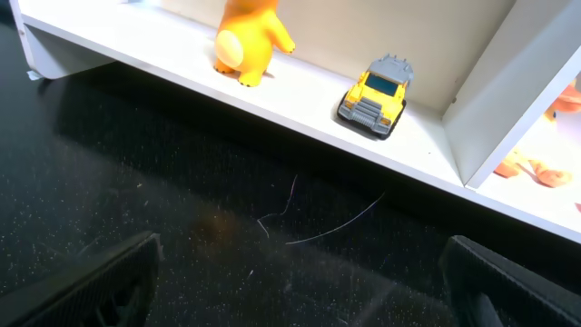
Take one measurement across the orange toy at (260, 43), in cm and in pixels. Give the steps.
Actual size ≈ 8.6 cm
Endpoints: (215, 43), (294, 43)
Size in the image = 294 − 215 = 79 px
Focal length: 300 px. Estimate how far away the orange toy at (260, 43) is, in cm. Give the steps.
Depth = focal length × actual size / size in the image = 300 × 8.6 / 79 = 32.7 cm
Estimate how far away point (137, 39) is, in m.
0.369
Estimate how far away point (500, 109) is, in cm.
27.9
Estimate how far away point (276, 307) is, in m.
0.240
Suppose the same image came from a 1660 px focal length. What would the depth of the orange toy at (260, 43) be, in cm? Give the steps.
Depth = focal length × actual size / size in the image = 1660 × 8.6 / 79 = 180.7 cm
